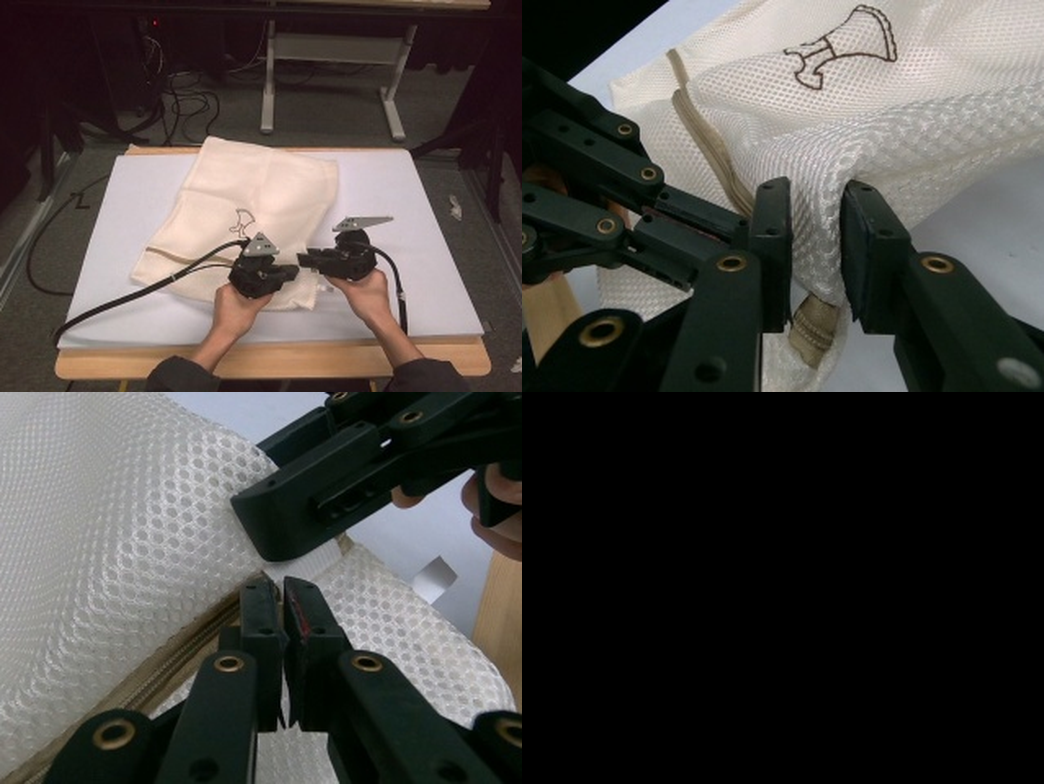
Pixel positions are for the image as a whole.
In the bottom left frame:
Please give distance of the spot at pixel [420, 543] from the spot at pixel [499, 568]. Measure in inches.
2.7 in
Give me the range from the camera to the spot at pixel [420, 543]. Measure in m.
0.274 m
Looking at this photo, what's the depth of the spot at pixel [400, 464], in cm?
11.9 cm
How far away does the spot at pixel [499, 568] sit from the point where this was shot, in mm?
283 mm
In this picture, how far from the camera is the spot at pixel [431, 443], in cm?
11.7 cm
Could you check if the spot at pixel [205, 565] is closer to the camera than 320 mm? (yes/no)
Yes
